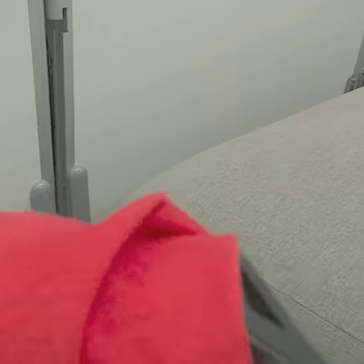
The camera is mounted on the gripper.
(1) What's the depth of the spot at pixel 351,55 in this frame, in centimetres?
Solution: 154.3 centimetres
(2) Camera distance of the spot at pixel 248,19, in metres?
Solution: 1.084 metres
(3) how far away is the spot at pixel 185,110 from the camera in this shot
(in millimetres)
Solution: 1038 millimetres
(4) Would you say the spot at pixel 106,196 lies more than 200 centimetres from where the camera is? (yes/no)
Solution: no
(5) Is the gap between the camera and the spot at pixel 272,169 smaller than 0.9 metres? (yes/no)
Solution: yes
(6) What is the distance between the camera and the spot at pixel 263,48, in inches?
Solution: 46.2 inches
